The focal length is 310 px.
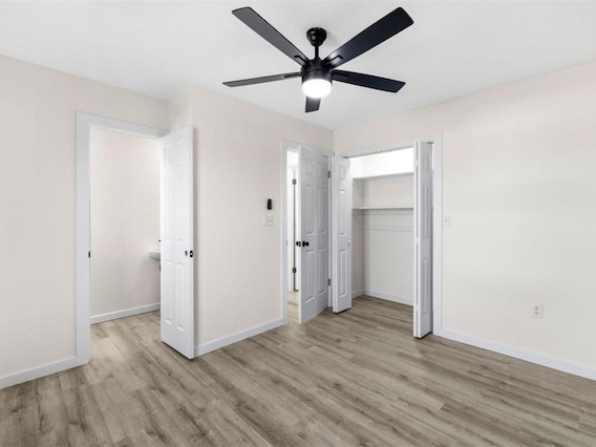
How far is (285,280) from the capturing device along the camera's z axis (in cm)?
371

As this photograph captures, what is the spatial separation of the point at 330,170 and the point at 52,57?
295 cm

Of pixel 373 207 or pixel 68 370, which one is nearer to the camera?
pixel 68 370

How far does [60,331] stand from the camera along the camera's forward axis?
268 cm

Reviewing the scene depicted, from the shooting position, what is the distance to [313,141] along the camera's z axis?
4.04 metres

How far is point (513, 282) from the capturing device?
274 centimetres

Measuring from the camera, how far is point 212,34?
210cm

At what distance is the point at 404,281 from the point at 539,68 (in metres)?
2.92

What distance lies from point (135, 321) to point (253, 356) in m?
1.86

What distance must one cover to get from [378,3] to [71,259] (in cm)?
305

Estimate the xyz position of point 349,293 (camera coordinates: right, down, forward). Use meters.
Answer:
(0.74, 0.98, 4.25)

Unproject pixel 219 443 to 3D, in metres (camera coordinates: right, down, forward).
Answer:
(-0.45, 1.28, 1.80)

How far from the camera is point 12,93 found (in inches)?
97.5

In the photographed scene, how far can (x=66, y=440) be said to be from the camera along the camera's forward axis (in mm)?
1865

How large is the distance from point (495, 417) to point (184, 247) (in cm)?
277

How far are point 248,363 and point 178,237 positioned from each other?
1348 millimetres

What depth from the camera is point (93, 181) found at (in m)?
3.81

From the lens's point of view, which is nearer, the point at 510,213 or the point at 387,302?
the point at 510,213

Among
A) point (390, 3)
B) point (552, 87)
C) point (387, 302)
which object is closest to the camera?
point (390, 3)

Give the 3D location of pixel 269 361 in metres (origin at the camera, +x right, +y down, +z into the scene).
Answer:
(-0.26, 1.25, 2.78)

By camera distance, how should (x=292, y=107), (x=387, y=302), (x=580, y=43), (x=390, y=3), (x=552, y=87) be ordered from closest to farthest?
(x=390, y=3) → (x=580, y=43) → (x=552, y=87) → (x=292, y=107) → (x=387, y=302)

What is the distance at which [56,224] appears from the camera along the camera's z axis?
2661 millimetres

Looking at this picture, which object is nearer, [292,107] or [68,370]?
[68,370]
